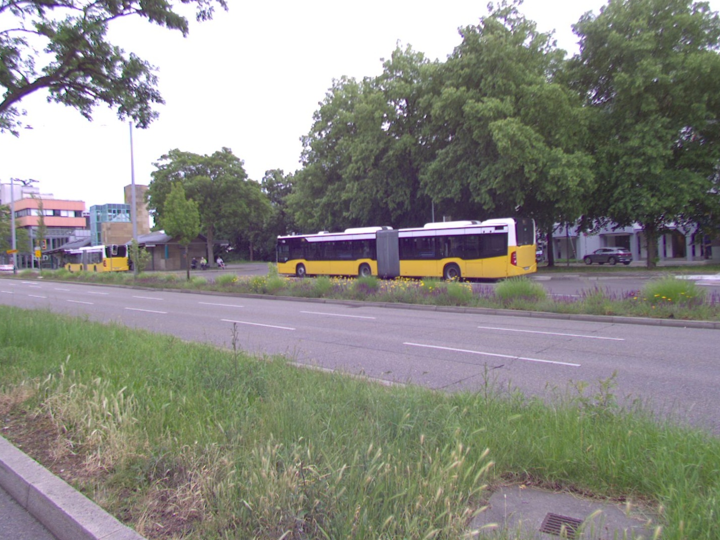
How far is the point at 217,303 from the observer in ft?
64.3

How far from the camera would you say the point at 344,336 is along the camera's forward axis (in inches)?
386

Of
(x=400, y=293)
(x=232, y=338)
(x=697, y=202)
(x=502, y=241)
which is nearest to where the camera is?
(x=232, y=338)

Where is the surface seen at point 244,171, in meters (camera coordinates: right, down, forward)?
(-11.98, -9.87, 50.62)

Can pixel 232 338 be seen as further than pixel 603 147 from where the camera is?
No

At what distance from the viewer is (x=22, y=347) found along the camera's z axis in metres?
6.85

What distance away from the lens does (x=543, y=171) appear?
27.4m

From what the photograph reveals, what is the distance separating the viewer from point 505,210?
94.3 ft

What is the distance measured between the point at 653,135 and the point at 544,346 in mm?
21699

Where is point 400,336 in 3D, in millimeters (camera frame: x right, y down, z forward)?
(788, 1296, 10050)

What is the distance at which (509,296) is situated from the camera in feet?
49.2

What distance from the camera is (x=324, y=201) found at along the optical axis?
37.0 m

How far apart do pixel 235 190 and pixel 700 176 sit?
130 feet

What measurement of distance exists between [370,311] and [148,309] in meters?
7.90

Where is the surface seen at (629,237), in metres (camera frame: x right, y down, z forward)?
(28.57, -3.41, 54.76)

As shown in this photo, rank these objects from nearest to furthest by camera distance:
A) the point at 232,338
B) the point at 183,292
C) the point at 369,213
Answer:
the point at 232,338, the point at 183,292, the point at 369,213

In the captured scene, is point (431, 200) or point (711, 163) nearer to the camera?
point (711, 163)

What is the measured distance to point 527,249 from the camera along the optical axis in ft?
80.3

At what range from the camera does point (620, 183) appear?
2680 cm

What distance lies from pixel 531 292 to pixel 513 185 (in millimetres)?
12173

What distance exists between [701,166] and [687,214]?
8.74 feet

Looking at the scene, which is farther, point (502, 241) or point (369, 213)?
point (369, 213)

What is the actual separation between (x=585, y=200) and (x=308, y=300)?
17.2m
